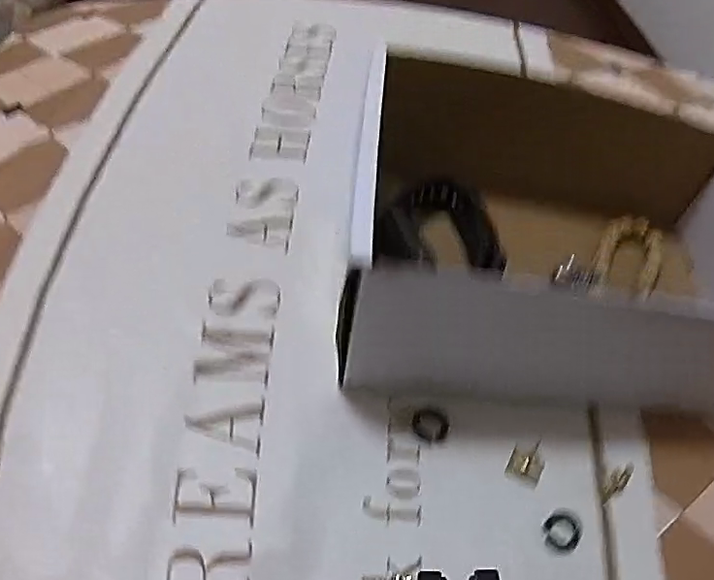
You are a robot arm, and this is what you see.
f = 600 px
range the spot at pixel (354, 274) to the spot at pixel (188, 438) (millimetres) = 85
range the spot at pixel (489, 480) to the spot at pixel (37, 3) (millimetres) = 587
range the spot at pixel (115, 35) to the spot at pixel (164, 401) (millimetres) = 282
the spot at pixel (37, 3) range from camera (millimetres) = 478
